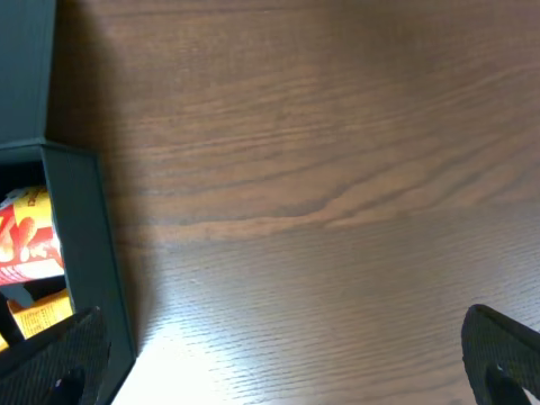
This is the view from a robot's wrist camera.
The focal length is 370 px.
(1) Quick one: lateral offset from the jaws to the yellow packet located at (x=51, y=309) in cm? A rough figure will do. Format: JSON Use signs: + is right.
Solution: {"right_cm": -15}
(2) Along the gripper's forward direction, how far do the fingertips have left to the yellow packet located at (x=51, y=309) in cm? A rough figure will do. Format: JSON
Solution: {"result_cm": 12}
